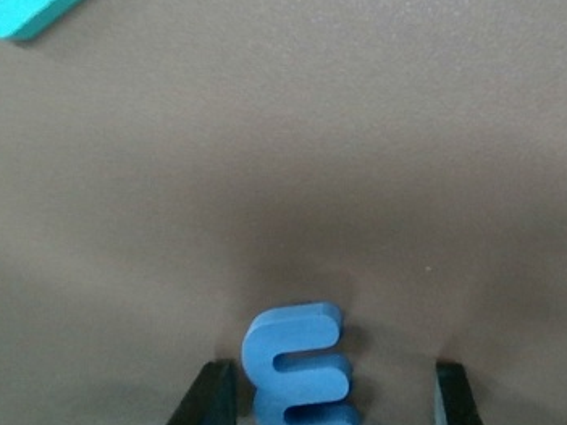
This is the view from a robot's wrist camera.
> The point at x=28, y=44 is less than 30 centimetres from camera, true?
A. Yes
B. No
A
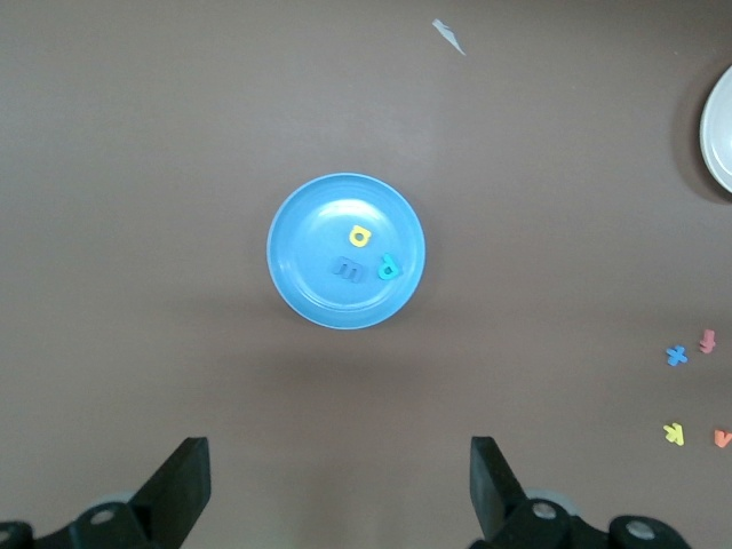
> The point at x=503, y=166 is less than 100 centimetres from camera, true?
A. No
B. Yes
B
